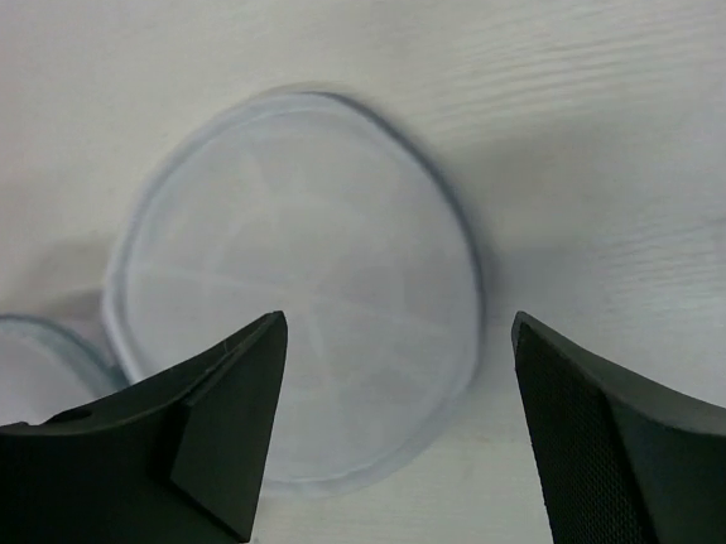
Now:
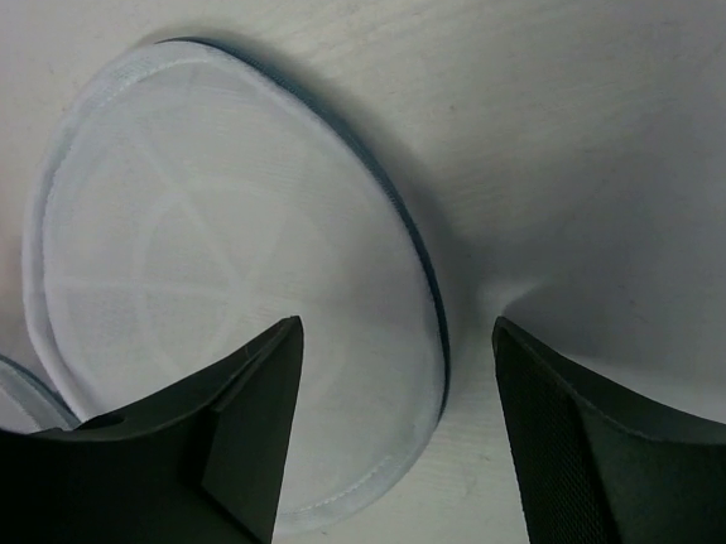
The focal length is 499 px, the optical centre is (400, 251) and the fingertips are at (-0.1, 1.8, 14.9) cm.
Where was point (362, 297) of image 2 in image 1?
[413, 301]
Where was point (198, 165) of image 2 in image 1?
[294, 185]
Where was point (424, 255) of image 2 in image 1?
[479, 270]
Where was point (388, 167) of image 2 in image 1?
[462, 201]
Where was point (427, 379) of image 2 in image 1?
[458, 376]
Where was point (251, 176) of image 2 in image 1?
[340, 197]
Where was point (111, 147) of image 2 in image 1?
[226, 160]
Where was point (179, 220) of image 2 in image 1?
[263, 227]
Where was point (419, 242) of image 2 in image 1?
[476, 260]
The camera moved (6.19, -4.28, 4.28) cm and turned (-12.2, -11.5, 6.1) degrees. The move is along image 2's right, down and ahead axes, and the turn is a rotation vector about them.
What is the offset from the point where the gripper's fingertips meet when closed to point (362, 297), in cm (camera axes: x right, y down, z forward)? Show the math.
Same point in image 1: (413, 301)
Lens distortion: small
With the camera's turn undone = (413, 301) rotated by (12.2, 11.5, -6.1) degrees = (515, 187)
Disparity in x = 515 - 362 = 153 px
Pixels from centre = 515 - 400 = 115 px
Depth = (focal length × move right - pixels from centre × move ahead) / disparity = (499 × 6.19 - 115 × 4.28) / 153 = (3088.81 - 492.2) / 153 = 2596.61 / 153 = 17.0 cm
Right of the camera = (x - centre x) × depth / focal length = (362 - 400) × 17.0 / 499 = -1.3 cm
Down from the camera = (y - centre y) × depth / focal length = (297 - 251) × 17.0 / 499 = 1.6 cm
From the fingertips = (right, down, depth) - fingertips = (-1.3, 1.6, 17.0) - (-0.1, 1.8, 14.9) = (-1.2, -0.2, 2.1) cm
Between the fingers? maybe
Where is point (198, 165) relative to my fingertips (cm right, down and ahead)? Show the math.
Same point in image 1: (294, 185)
Lens distortion: small
With the camera's turn undone = (294, 185) rotated by (12.2, 11.5, -6.1) degrees = (381, 82)
Disparity in x = 381 - 198 = 183 px
Pixels from centre = 381 - 400 = -19 px
Depth = (focal length × move right - pixels from centre × move ahead) / disparity = (499 × 6.19 - (-19) × 4.28) / 183 = (3088.81 - (-81.32)) / 183 = 3170.13 / 183 = 17.3 cm
Right of the camera = (x - centre x) × depth / focal length = (198 - 400) × 17.3 / 499 = -7.0 cm
Down from the camera = (y - centre y) × depth / focal length = (165 - 251) × 17.3 / 499 = -3.0 cm
From the fingertips = (right, down, depth) - fingertips = (-7.0, -3.0, 17.3) - (-0.1, 1.8, 14.9) = (-6.9, -4.8, 2.4) cm
Between the fingers? no
